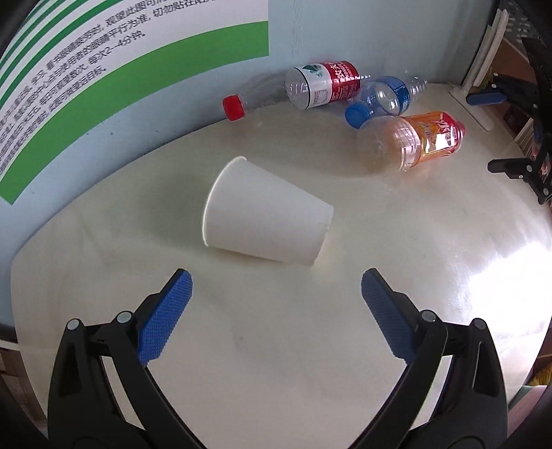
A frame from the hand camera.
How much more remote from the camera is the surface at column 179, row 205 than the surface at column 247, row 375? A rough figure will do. By about 69 millimeters.
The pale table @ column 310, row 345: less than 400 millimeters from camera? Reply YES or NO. YES
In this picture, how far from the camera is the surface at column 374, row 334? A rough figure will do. Maybe 164 millimeters.
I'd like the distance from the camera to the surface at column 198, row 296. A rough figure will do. 180 millimeters.
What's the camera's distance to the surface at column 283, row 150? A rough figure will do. Somewhere near 252 millimeters.
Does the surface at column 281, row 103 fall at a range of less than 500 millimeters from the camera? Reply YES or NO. YES
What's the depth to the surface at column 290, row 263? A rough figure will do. 195 millimeters from the camera.
